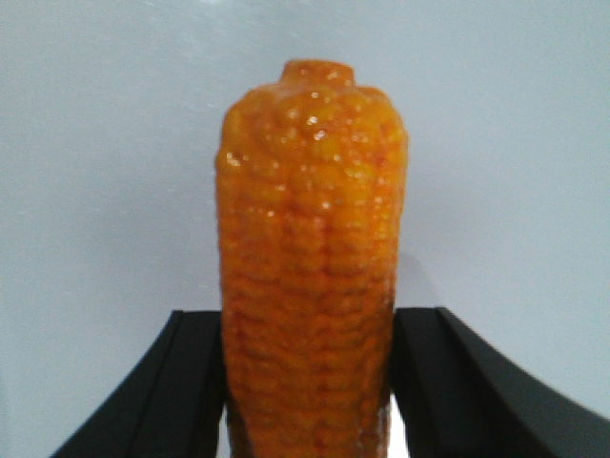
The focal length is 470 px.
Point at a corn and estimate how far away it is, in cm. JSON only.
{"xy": [312, 156], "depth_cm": 9.0}
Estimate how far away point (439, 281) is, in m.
0.193
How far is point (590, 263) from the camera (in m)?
0.190
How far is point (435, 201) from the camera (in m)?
0.193
